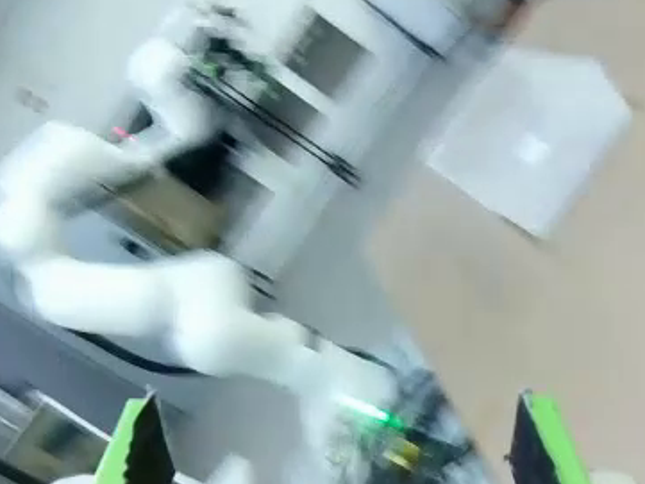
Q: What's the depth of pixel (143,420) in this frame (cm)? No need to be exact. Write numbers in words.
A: Thirteen centimetres.
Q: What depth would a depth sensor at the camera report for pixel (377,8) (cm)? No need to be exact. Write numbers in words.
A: Three hundred ninety-one centimetres.
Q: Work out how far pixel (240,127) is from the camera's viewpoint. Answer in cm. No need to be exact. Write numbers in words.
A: Four hundred eight centimetres.
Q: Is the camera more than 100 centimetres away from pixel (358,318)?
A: Yes.
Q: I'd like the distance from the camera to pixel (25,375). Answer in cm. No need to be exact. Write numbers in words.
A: Four hundred thirty-six centimetres.
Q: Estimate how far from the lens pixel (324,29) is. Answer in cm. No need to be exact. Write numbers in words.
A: Three hundred ninety-seven centimetres.
